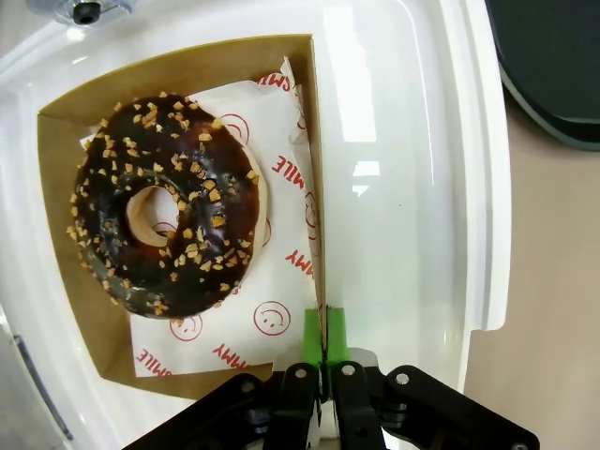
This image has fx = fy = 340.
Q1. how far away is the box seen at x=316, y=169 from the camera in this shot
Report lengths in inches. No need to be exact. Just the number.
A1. 5

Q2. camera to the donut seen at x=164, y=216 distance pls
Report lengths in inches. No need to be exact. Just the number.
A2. 6

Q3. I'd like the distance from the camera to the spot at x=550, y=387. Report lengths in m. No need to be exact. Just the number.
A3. 0.16

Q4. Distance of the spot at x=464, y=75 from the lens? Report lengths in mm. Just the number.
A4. 112

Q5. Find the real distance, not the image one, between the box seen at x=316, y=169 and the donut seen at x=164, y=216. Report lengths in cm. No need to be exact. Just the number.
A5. 7

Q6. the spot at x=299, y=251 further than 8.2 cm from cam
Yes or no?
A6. yes

